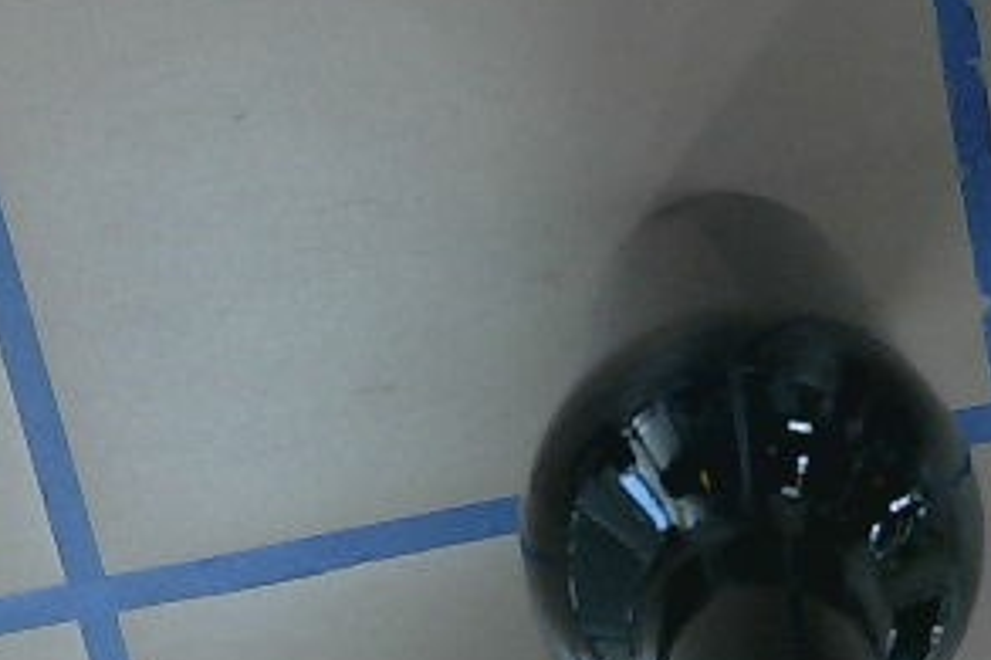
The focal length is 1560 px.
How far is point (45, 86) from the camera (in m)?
0.37
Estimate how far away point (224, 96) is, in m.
0.38
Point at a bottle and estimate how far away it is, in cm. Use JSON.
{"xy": [749, 539], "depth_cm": 21.3}
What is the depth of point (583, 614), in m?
0.23
